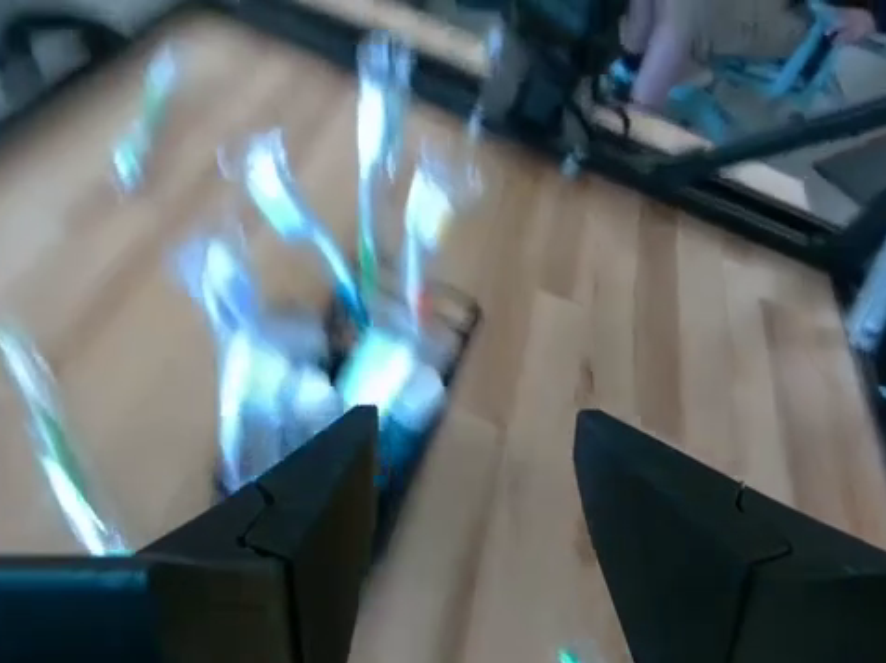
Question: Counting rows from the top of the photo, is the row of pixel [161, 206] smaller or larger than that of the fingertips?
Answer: Smaller.

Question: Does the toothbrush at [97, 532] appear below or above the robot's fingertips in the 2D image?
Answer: Below.

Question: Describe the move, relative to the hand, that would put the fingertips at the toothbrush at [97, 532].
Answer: Left by 16.8 cm, down by 13.1 cm and forward by 14.3 cm.

